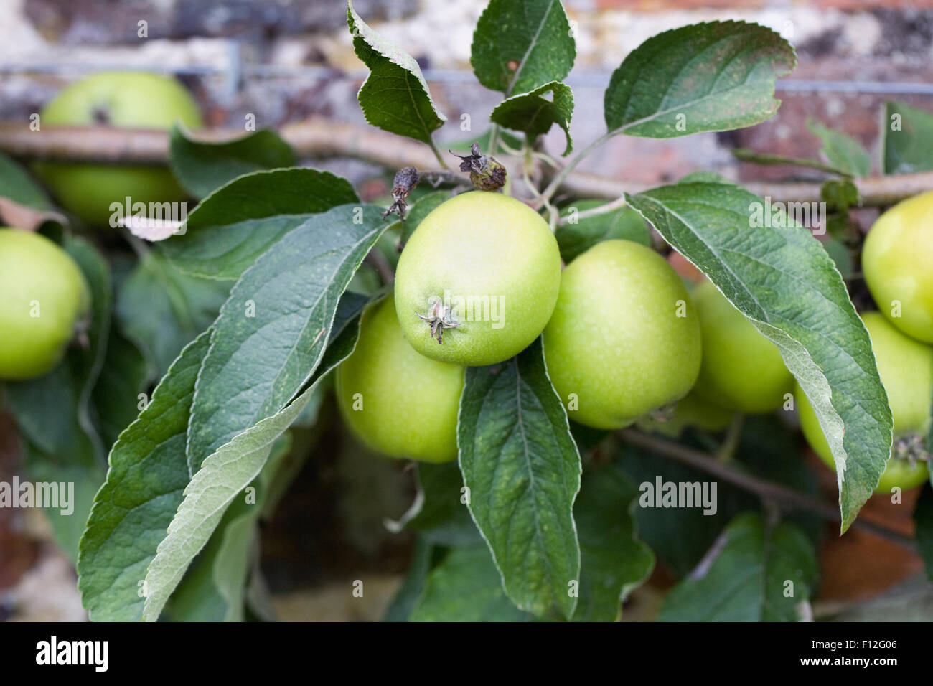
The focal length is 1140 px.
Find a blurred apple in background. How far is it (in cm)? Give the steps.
Pixel: (120, 113)
Opposite edges: (73, 212), (155, 74)
Size in the image = sqrt((155 - 73)^2 + (212 - 74)^2) = 161 px
Real size ≈ 7.6 cm
Distance = focal length * real size / size in the image = 1140 * 7.6 / 161 = 53.8 cm
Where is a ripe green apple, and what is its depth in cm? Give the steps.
Pixel: (621, 335)
Opposite edges: (613, 427), (630, 242)
Size in the image = sqrt((630 - 613)^2 + (427 - 242)^2) = 186 px
Real size ≈ 5.8 cm
Distance = focal length * real size / size in the image = 1140 * 5.8 / 186 = 35.5 cm
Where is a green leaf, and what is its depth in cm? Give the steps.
Pixel: (789, 316)
Opposite edges: (696, 181), (886, 461)
Size in the image = sqrt((886 - 696)^2 + (461 - 181)^2) = 338 px
Real size ≈ 10.2 cm
Distance = focal length * real size / size in the image = 1140 * 10.2 / 338 = 34.4 cm
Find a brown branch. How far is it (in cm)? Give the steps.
Pixel: (756, 484)
Opposite edges: (621, 431), (913, 546)
Size in the image = sqrt((913 - 621)^2 + (546 - 431)^2) = 314 px
Real size ≈ 13.4 cm
Distance = focal length * real size / size in the image = 1140 * 13.4 / 314 = 48.6 cm
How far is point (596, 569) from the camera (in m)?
0.440
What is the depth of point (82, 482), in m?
0.506
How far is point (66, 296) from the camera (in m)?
0.458
